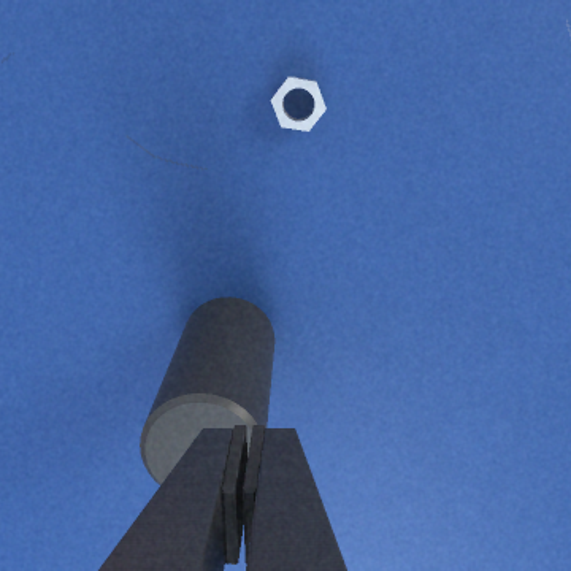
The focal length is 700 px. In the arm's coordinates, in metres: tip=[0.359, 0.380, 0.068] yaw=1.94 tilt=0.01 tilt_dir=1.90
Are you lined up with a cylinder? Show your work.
Cylinder: pixel (211, 381)
Where the gripper would land: (273, 272)
Error right in the picture: about -0.011 m
Error up in the picture: about -0.007 m
Picture right, in the arm's axes = (cos(yaw), sin(yaw)) = (cos(1.94), sin(1.94)) = (-0.361, 0.933)
Picture up, in the arm's axes = (-sin(yaw), cos(yaw)) = (-0.933, -0.361)
Move = error right * picture right + error up * picture up = -0.011 * (-0.361, 0.933) + (-0.007) * (-0.933, -0.361) = (0.011, -0.008) m
New position = tip + move = (0.359, 0.380) + (0.011, -0.008) = (0.370, 0.372) m
Length of the move = sqrt(0.011^2 + (-0.008)^2) = 0.014 m
Lined up (within 0.02 m)? 0.014 < 0.02, so yes
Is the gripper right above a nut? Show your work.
Nut: pixel (292, 121)
Where the gripper would land: (273, 272)
Error right in the picture: about 0.006 m
Error up in the picture: about 0.044 m
Picture right, in the arm's axes = (cos(yaw), sin(yaw)) = (cos(1.94), sin(1.94)) = (-0.361, 0.933)
Picture up, in the arm's axes = (-sin(yaw), cos(yaw)) = (-0.933, -0.361)
Move = error right * picture right + error up * picture up = 0.006 * (-0.361, 0.933) + 0.044 * (-0.933, -0.361) = (-0.043, -0.010) m
New position = tip + move = (0.359, 0.380) + (-0.043, -0.010) = (0.316, 0.370) m
Length of the move = sqrt((-0.043)^2 + (-0.010)^2) = 0.044 m
Lined up (within 0.02 m)? 0.044 >= 0.02, so no
